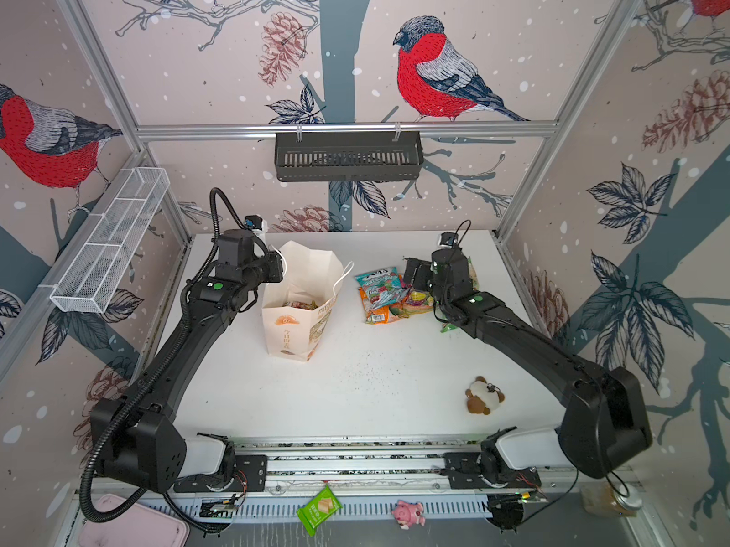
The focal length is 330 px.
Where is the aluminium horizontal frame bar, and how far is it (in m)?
(381, 126), 0.944 m
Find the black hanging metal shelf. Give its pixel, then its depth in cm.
(305, 156), 95.8 cm
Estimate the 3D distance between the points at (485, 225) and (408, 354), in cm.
62.3
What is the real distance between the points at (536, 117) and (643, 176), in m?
0.35
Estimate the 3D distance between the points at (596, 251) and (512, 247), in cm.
41.5
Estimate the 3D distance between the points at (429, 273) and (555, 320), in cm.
51.6
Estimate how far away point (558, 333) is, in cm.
97.2
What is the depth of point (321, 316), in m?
0.77
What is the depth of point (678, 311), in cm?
62.5
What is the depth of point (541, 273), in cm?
103.9
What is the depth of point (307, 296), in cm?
103.3
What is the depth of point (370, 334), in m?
0.97
